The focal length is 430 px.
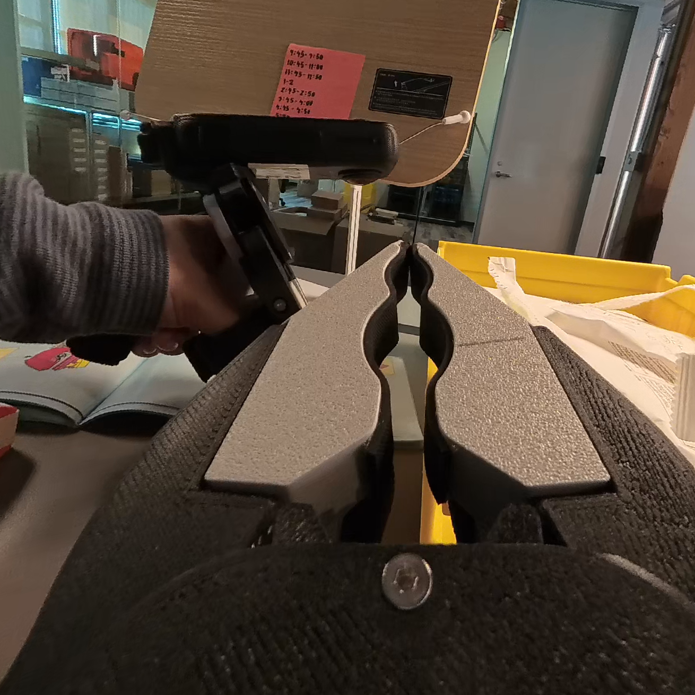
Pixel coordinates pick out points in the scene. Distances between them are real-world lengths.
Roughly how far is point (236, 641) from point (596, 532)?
46mm

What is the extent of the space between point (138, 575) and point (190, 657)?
0.051ft

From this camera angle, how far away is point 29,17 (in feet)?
11.145

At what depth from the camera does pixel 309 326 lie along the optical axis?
0.099 metres

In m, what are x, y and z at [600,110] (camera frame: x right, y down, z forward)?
(2.226, -2.095, 3.183)

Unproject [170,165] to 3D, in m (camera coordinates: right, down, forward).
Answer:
(-0.085, -0.092, 0.215)

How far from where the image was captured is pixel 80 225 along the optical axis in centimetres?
22.4

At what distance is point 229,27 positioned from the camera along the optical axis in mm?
395

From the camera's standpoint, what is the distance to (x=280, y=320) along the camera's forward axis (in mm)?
214

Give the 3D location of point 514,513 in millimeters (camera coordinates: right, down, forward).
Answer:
(24, 23, 61)

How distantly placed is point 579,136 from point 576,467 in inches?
168.75

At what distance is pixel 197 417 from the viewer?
0.272 feet

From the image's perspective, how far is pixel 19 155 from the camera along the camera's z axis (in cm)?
320.1

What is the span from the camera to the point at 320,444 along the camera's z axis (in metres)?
0.075

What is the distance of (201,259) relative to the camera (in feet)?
0.770
